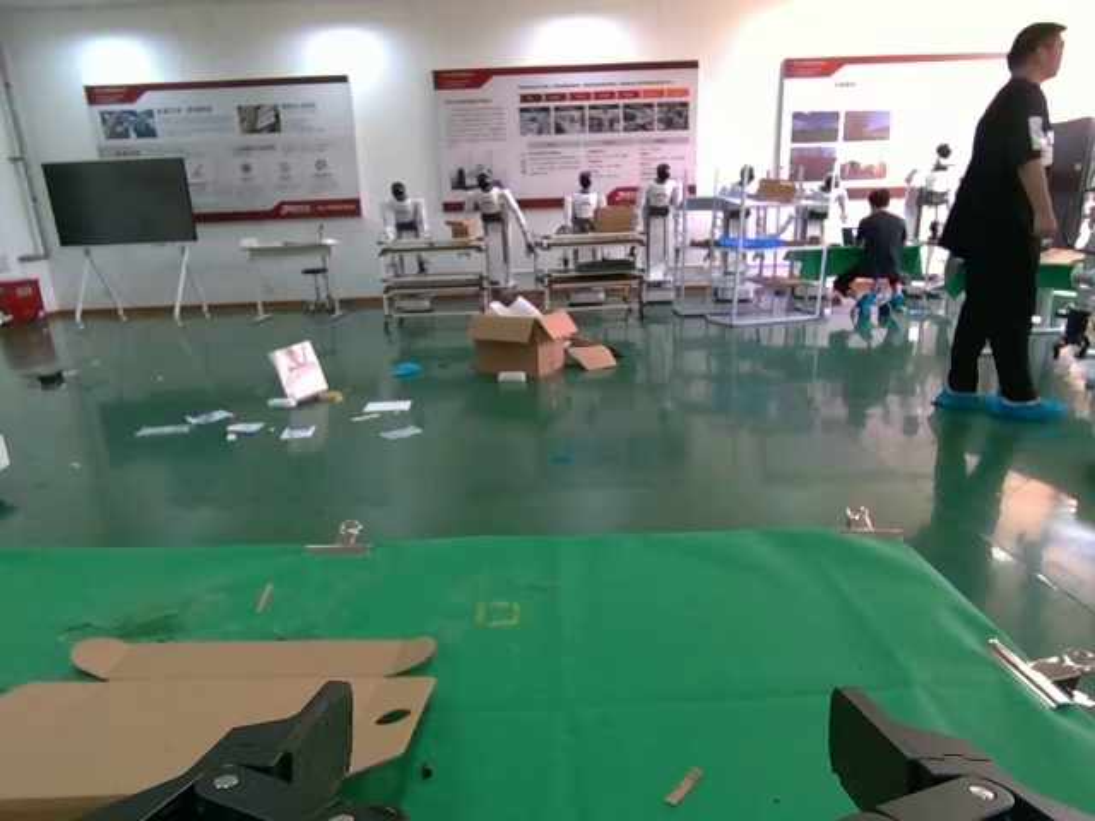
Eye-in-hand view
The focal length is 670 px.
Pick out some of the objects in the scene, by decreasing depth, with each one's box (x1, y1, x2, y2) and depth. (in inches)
1. white humanoid robot: [636, 164, 681, 279]; 283.2 in
2. wall poster board: [433, 62, 698, 209]; 282.5 in
3. white humanoid robot: [382, 181, 429, 275]; 280.7 in
4. wall poster board: [775, 55, 1009, 197]; 280.2 in
5. white humanoid robot: [905, 144, 955, 241]; 278.7 in
6. white humanoid robot: [464, 173, 532, 286]; 278.6 in
7. white humanoid robot: [563, 171, 606, 267]; 276.3 in
8. wall poster board: [86, 77, 361, 222]; 273.2 in
9. black display screen: [43, 159, 197, 246]; 273.0 in
10. red crate: [0, 279, 44, 325]; 270.8 in
11. white metal rack: [705, 181, 828, 327]; 255.1 in
12. small cardboard scrap: [269, 340, 328, 402]; 160.2 in
13. metal binder clip: [306, 520, 371, 556]; 31.3 in
14. small cardboard scrap: [70, 638, 436, 681]; 22.6 in
15. metal binder clip: [989, 640, 1095, 708]; 20.3 in
16. open cardboard box: [0, 640, 435, 821]; 17.3 in

